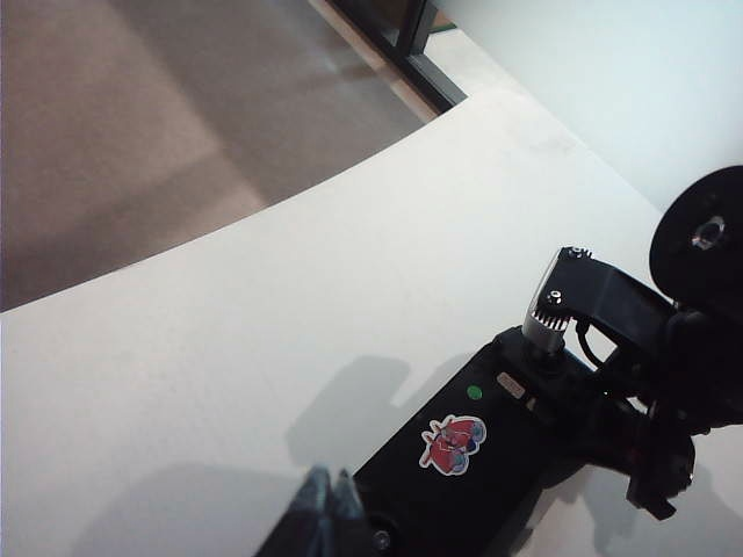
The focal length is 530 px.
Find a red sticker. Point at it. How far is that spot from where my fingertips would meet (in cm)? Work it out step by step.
Where the fingertips would meet: pixel (329, 491), depth ≈ 9.5 cm
Red sticker: pixel (455, 438), depth ≈ 33.2 cm
Forward = object depth - fingertip depth = 33.2 - 9.5 = 23.7 cm
Right of the fingertips ≈ 5.6 cm
Down from the fingertips ≈ 6.2 cm
Straight-line distance = √(forward² + right² + down²) = √(23.7² + 5.6² + 6.2²) = 25.1 cm
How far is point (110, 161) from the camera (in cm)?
140.7
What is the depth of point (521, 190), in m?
0.52
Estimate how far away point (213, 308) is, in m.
0.38
